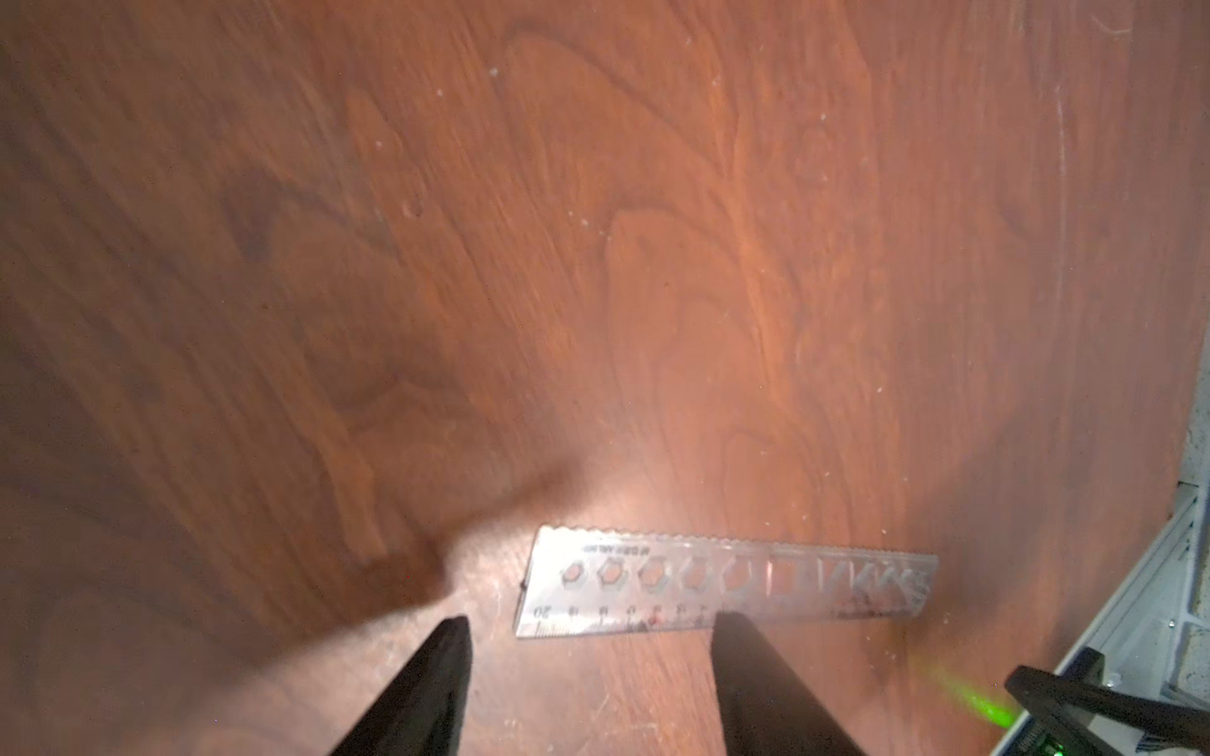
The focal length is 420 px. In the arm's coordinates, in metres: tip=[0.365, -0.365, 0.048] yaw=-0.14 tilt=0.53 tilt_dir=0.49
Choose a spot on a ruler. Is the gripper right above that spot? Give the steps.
Ruler: at (720, 584)
Going straight down, the gripper lands at: (555, 564)
Offset right in the image: about 0.061 m
Offset up in the image: about -0.023 m
Image right, in the arm's axes = (cos(yaw), sin(yaw)) = (cos(-0.14), sin(-0.14)) = (0.990, -0.140)
Image up, in the arm's axes = (-sin(yaw), cos(yaw)) = (0.140, 0.990)
Move = offset right * image right + offset up * image up = 0.061 * (0.990, -0.140) + (-0.023) * (0.140, 0.990) = (0.057, -0.031) m
New position = tip + move = (0.365, -0.365) + (0.057, -0.031) = (0.422, -0.396) m
Distance to move = sqrt(0.057^2 + (-0.031)^2) = 0.065 m
Lined up (within 0.02 m)? 0.065 >= 0.02, so no
